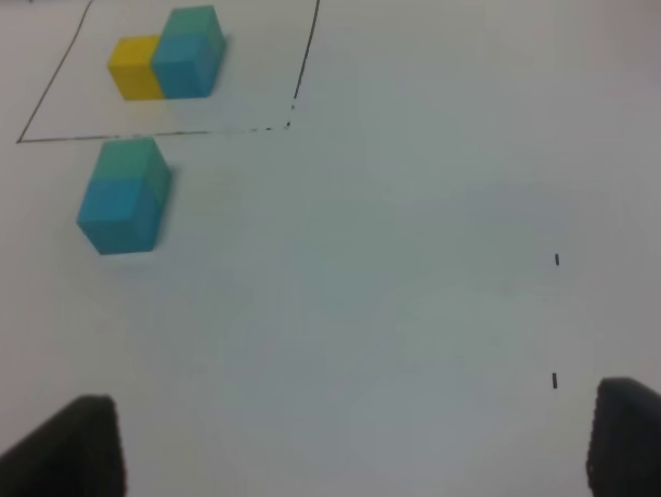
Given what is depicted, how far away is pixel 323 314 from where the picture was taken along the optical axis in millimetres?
436

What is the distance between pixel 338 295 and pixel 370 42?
10.92 inches

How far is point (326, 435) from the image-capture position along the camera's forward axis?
384 mm

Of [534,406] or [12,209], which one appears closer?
[534,406]

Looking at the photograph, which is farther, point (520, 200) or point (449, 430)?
point (520, 200)

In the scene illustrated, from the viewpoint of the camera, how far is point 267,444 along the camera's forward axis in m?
0.386

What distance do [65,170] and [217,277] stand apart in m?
0.192

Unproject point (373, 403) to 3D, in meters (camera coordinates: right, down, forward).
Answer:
(0.025, 0.092, 0.392)

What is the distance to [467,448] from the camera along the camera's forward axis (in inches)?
14.49

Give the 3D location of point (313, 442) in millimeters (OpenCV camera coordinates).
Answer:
(-10, 112, 383)

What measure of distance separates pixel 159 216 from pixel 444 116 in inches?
9.41

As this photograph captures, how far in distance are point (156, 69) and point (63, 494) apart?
1.738 feet

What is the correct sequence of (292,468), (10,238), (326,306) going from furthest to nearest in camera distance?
(10,238)
(326,306)
(292,468)

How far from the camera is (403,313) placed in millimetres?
427

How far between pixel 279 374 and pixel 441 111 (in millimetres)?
259

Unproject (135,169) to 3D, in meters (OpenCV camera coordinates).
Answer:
(-0.144, -0.058, 0.490)

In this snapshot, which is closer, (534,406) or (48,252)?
(534,406)

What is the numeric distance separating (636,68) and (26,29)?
1.974 ft

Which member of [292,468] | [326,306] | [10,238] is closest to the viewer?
[292,468]

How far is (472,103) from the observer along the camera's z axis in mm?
539

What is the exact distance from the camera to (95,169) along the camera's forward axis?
1.626ft

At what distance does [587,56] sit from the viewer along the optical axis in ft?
1.809

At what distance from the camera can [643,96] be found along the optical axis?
20.27 inches
